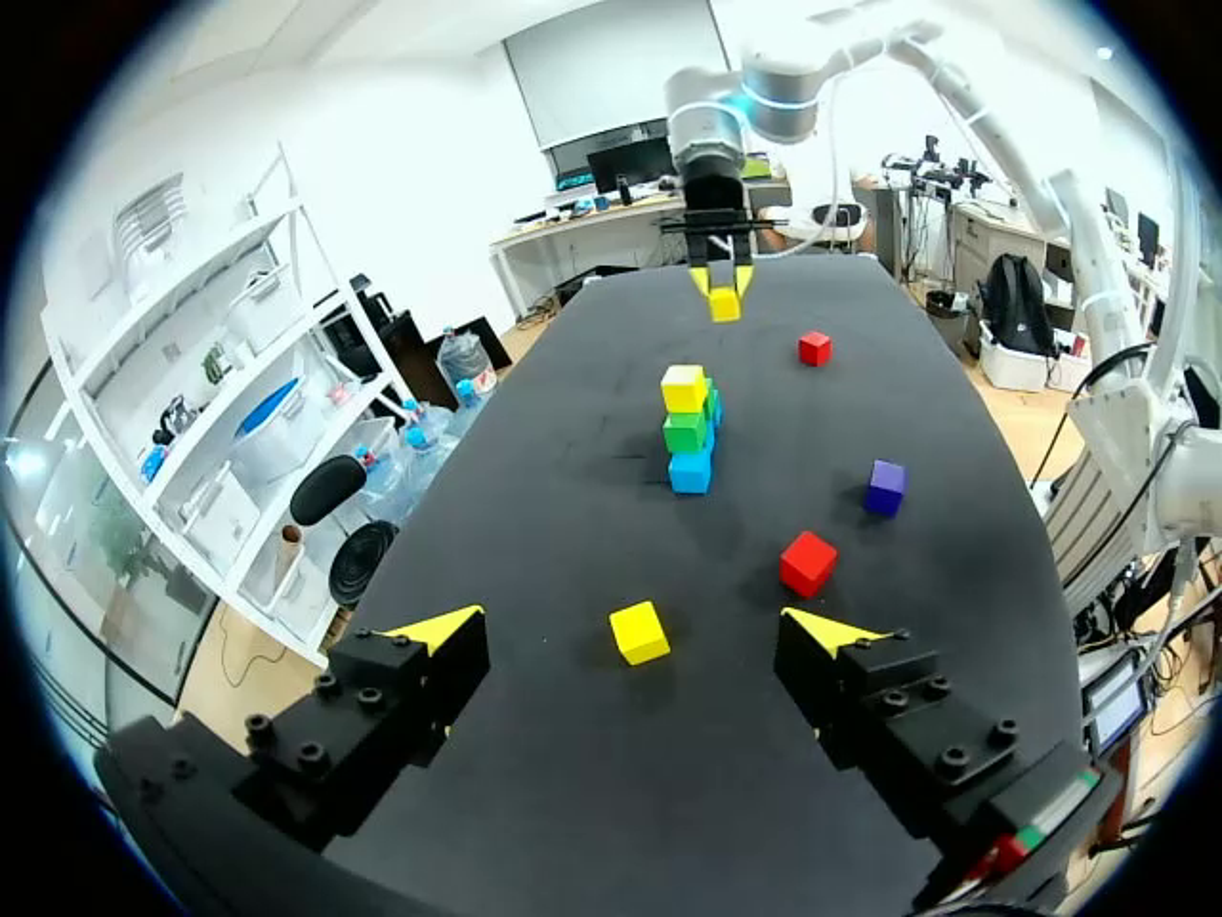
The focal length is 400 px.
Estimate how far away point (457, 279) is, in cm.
240.4
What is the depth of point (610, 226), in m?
2.982
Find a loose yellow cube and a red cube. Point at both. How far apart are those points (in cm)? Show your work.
Loose yellow cube: at (640, 633), depth: about 24.9 cm
Red cube: at (806, 562), depth: about 25.0 cm
Difference in the image plane: about 12.2 cm
Depth difference = 25.0 - 24.9 = 0.1 cm
Straight-line distance = sqrt(difference in the image plane^2 + depth difference^2) = sqrt(12.2^2 + 0.1^2) = 12.2 cm
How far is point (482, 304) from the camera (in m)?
2.670
